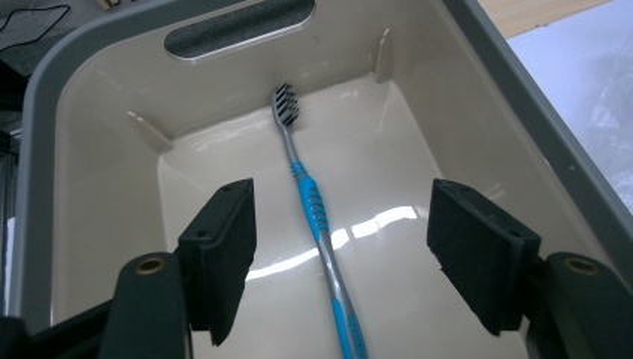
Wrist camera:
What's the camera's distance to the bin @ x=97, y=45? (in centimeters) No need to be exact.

16cm.

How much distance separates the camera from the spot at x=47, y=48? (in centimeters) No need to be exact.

124cm.

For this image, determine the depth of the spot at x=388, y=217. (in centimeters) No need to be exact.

19cm.

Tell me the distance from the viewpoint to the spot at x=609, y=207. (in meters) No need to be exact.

0.10m.

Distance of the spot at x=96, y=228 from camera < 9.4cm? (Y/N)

N.

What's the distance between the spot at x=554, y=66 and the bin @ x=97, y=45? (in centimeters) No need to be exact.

27cm.

